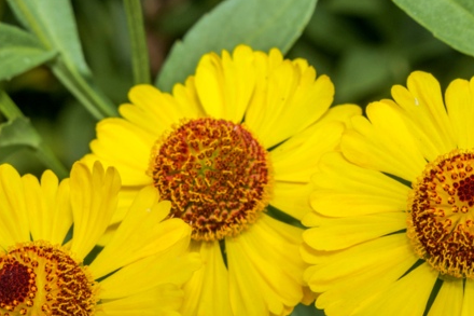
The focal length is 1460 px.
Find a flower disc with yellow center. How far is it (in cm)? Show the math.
Location: (468, 214)
Opposite edges: (462, 277), (473, 150)
Size in the image = sqrt((473 - 462)^2 + (277 - 150)^2) = 127 px
Real size: about 1.9 cm
Distance from the camera = focal length * real size / size in the image = 1460 * 1.9 / 127 = 21.8 cm
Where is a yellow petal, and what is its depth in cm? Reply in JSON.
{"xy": [264, 272], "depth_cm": 22.5}
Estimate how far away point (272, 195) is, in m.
0.23
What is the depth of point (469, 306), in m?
0.22
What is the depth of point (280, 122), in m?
0.23
